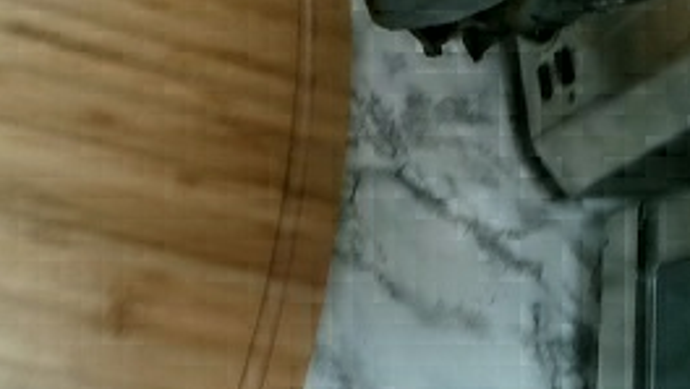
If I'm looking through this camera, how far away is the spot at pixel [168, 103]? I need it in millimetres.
About 341 millimetres.
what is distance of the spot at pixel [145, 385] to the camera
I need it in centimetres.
About 30.6 centimetres.
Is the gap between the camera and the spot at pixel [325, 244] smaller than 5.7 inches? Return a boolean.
False
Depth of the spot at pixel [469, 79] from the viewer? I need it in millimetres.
About 411 millimetres.
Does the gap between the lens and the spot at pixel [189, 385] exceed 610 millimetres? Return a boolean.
False
